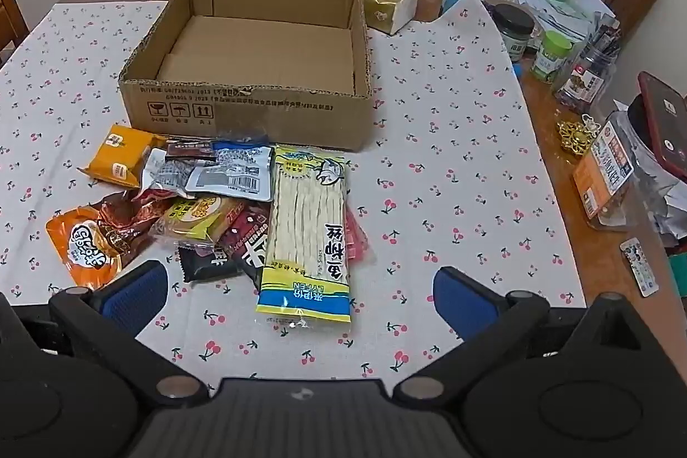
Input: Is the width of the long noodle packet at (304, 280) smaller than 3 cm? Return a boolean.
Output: False
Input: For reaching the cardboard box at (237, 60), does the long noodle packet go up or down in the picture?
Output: up
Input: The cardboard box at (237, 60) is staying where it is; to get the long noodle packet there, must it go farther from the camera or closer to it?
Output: farther
